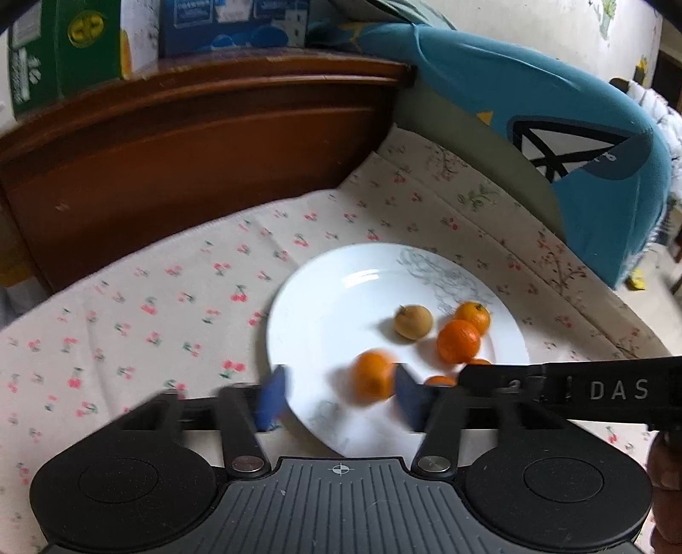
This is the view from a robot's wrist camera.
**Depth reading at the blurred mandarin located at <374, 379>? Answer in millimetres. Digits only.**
181

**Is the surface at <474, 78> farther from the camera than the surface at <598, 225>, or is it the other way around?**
surface at <474, 78>

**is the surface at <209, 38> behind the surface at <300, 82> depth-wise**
Yes.

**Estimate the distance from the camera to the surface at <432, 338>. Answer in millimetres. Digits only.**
240

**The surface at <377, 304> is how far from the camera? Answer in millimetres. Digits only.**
257

